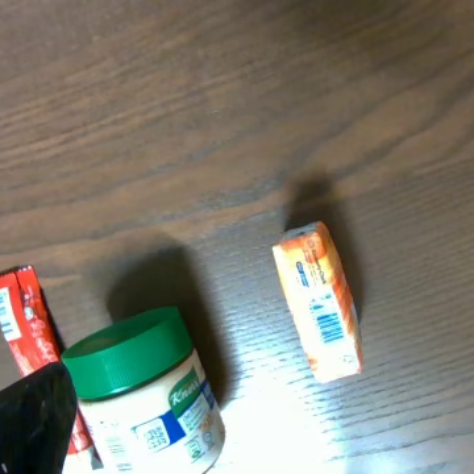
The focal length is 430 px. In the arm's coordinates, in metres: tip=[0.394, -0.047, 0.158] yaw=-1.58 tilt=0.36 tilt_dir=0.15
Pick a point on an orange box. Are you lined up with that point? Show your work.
Orange box: pixel (314, 282)
Where the gripper would land: (294, 289)
Gap right in the image ≈ 0.009 m
Gap up in the image ≈ 0.004 m
Image right, in the arm's axes = (cos(yaw), sin(yaw)) = (cos(-1.58), sin(-1.58)) = (-0.009, -1.000)
Image up, in the arm's axes = (-sin(yaw), cos(yaw)) = (1.000, -0.009)
Move = gap right * image right + gap up * image up = 0.009 * (-0.009, -1.000) + 0.004 * (1.000, -0.009) = (0.004, -0.009) m
New position = tip + move = (0.394, -0.047) + (0.004, -0.009) = (0.398, -0.056) m
Distance to move = sqrt(0.004^2 + (-0.009)^2) = 0.010 m
Lined up (within 0.02 m)? 0.010 < 0.02, so yes
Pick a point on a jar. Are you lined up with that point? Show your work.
Jar: pixel (146, 402)
Where the gripper would land: (294, 289)
Gap right in the image ≈ -0.071 m
Gap up in the image ≈ -0.056 m
Image right, in the arm's axes = (cos(yaw), sin(yaw)) = (cos(-1.58), sin(-1.58)) = (-0.009, -1.000)
Image up, in the arm's axes = (-sin(yaw), cos(yaw)) = (1.000, -0.009)
Move = gap right * image right + gap up * image up = -0.071 * (-0.009, -1.000) + (-0.056) * (1.000, -0.009) = (-0.055, 0.072) m
New position = tip + move = (0.394, -0.047) + (-0.055, 0.072) = (0.339, 0.025) m
Distance to move = sqrt((-0.055)^2 + 0.072^2) = 0.091 m
Lined up (within 0.02 m)? 0.091 >= 0.02, so no
